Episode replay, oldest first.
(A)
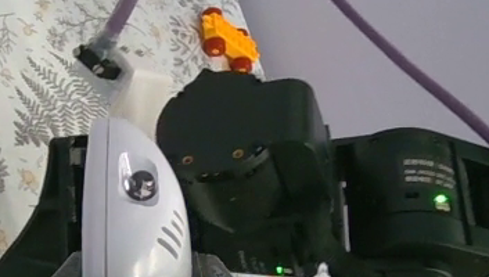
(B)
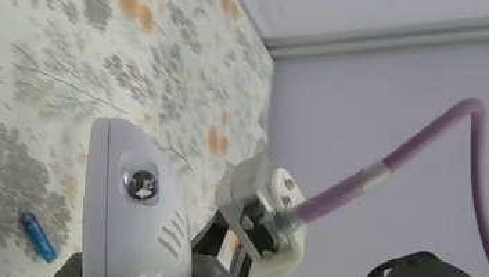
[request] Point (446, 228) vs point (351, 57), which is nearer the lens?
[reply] point (446, 228)
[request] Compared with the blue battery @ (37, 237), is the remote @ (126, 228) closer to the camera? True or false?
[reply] true
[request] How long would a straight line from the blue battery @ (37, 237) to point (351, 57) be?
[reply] 76.7 cm
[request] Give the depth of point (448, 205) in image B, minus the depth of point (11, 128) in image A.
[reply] 47.2 cm
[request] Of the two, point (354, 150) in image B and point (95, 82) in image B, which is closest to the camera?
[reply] point (95, 82) in image B
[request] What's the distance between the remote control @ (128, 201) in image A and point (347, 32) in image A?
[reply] 82.6 cm
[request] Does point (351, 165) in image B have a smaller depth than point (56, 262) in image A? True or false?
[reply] false
